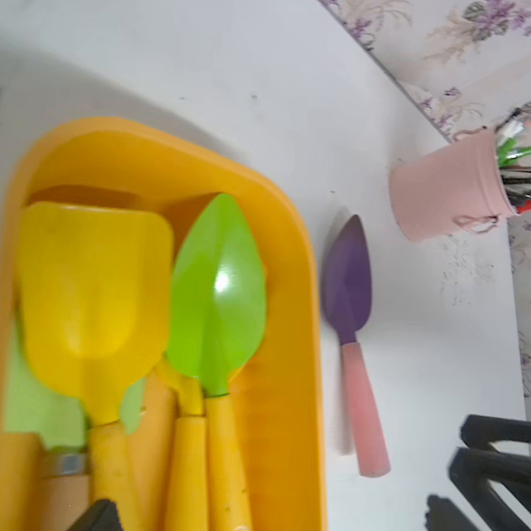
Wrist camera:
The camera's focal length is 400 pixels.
Q1. If the camera pans left, does the pink handle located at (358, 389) leave the frame later or earlier than whatever is at the centre right now?
A1. earlier

Q2. A puck slides from the purple shovel horizontally toward the right border of the image. Will it go over the image's central vertical line?
A2. no

Q3. A curtain is raised over the photo from its bottom edge. Which of the purple shovel or the pink handle gets covered first?
A3. the pink handle

Q4. If you scatter-plot the objects' pixel coordinates on matplotlib's default y-up axes without inverting them, which of the pink handle or the purple shovel is plotted higher?
A4. the pink handle

